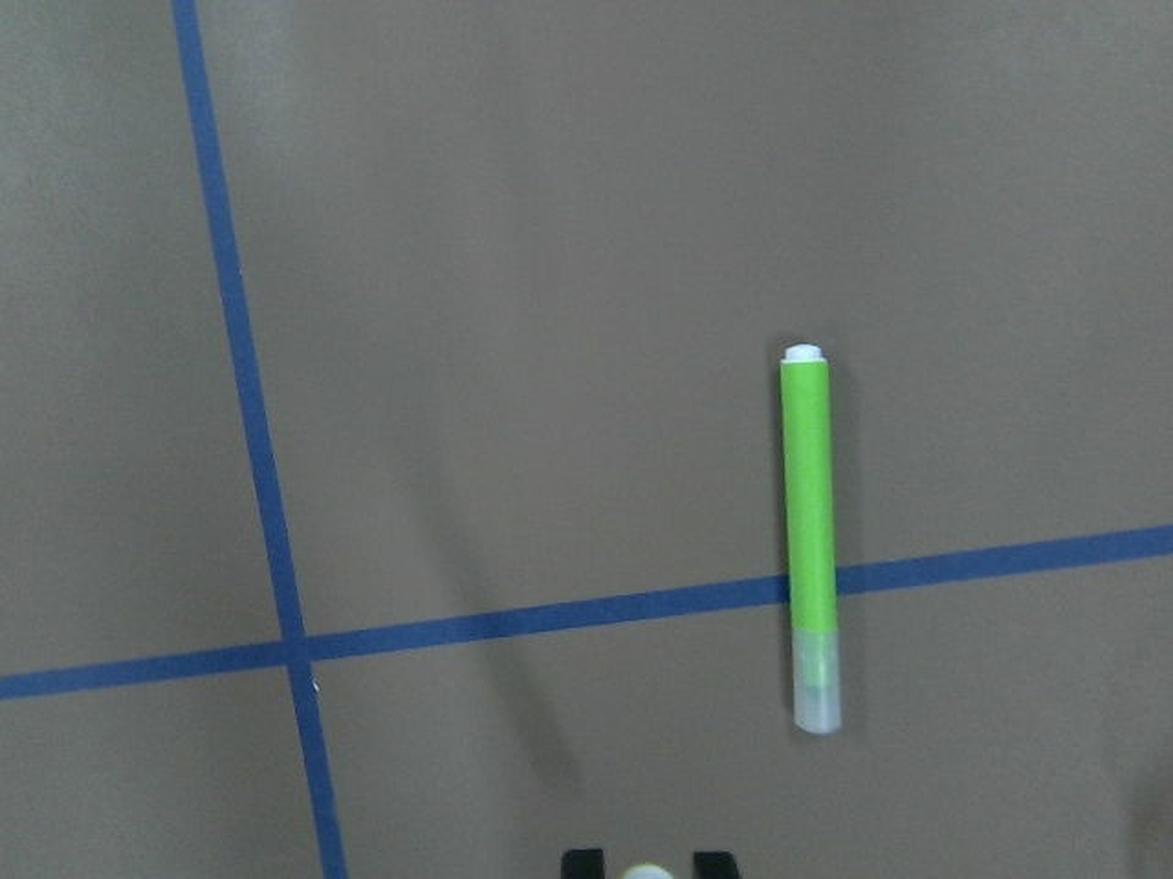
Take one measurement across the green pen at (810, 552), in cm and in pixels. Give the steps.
Real size ≈ 13.6 cm
Edges: (803, 344), (817, 732)
Size in pixels = √((817 - 803)² + (732 - 344)²) = 388 px
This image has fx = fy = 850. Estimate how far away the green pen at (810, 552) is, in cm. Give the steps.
Distance from the camera = focal length · real size / size in pixels = 850 · 13.6 / 388 = 29.8 cm
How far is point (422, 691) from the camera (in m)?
0.325
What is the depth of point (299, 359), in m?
0.326
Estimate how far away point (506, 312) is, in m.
0.313
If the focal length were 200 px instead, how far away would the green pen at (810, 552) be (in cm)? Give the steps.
Distance from the camera = focal length · real size / size in pixels = 200 · 13.6 / 388 = 7.0 cm
